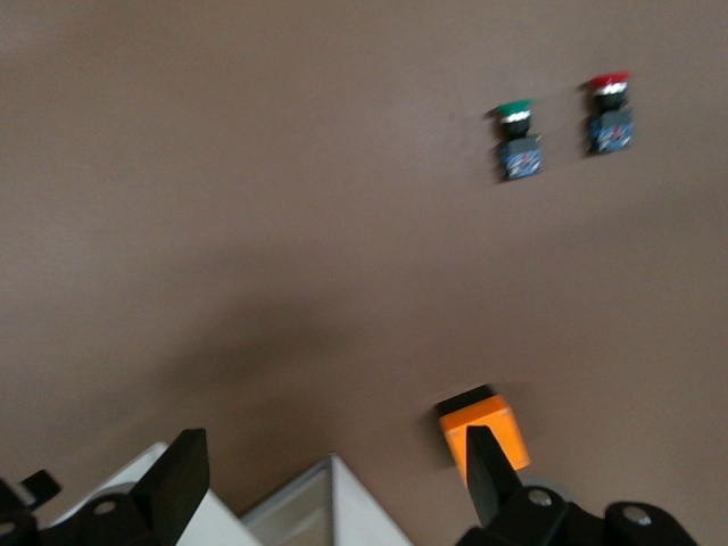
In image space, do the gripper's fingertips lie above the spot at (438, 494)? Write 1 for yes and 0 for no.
1
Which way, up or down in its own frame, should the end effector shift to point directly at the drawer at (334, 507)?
down
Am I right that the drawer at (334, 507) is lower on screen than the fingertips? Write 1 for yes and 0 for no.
1
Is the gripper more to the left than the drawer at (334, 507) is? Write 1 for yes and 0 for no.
0
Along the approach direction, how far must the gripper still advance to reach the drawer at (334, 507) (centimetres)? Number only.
26.0
